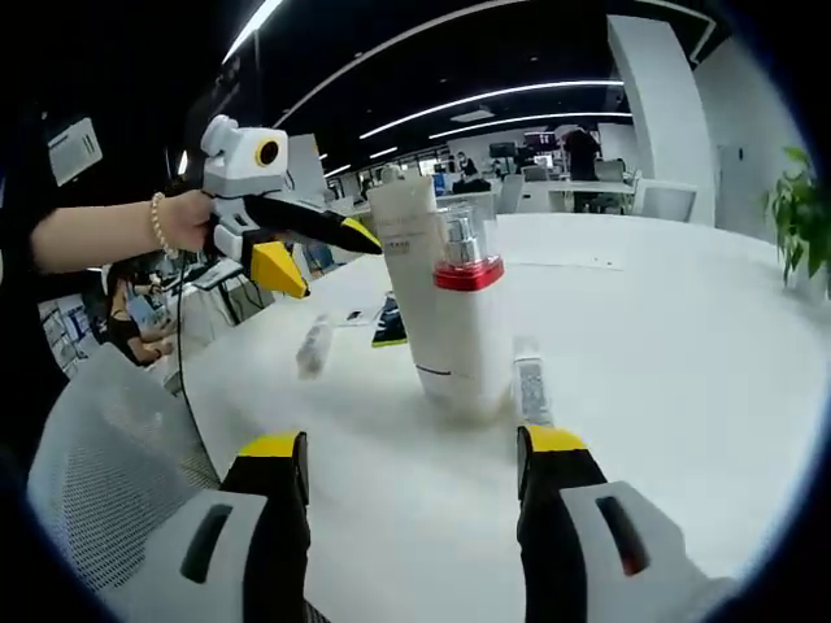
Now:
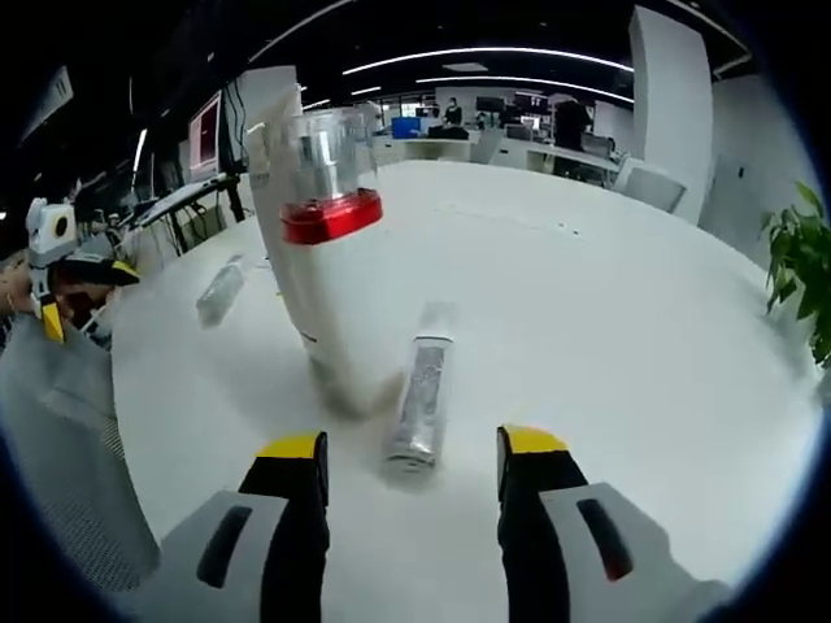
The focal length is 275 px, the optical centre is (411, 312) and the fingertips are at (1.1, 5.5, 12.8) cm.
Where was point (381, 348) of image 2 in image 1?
[502, 367]
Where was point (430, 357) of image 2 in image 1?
[531, 373]
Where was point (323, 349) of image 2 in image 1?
[453, 380]
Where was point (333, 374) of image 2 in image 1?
[451, 402]
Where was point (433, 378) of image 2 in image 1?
[538, 386]
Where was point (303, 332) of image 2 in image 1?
[428, 369]
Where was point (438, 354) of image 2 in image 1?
[536, 370]
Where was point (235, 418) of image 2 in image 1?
[361, 447]
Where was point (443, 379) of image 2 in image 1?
[546, 385]
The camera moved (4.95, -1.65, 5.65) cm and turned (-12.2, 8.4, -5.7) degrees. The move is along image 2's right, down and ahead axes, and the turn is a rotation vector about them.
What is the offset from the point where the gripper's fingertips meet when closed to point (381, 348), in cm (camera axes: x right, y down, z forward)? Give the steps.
Same point in image 1: (502, 367)
Lens distortion: too large to triangulate
Depth: about 14.3 cm
Right of the camera = (x - centre x) * depth / focal length = (381 - 411) * 14.3 / 275 = -1.6 cm
Down from the camera = (y - centre y) * depth / focal length = (348 - 312) * 14.3 / 275 = 1.9 cm
Offset = (right, down, depth) - fingertips = (-1.6, 1.9, 14.3) - (1.1, 5.5, 12.8) = (-2.7, -3.6, 1.5) cm
Between the fingers? no
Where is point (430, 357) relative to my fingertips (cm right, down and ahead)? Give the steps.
Same point in image 1: (531, 373)
Lens distortion: too large to triangulate
Depth: about 16.7 cm
Right of the camera = (x - centre x) * depth / focal length = (430 - 411) * 16.7 / 275 = 1.2 cm
Down from the camera = (y - centre y) * depth / focal length = (357 - 312) * 16.7 / 275 = 2.7 cm
Offset = (right, down, depth) - fingertips = (1.2, 2.7, 16.7) - (1.1, 5.5, 12.8) = (0.1, -2.8, 3.9) cm
Between the fingers? no
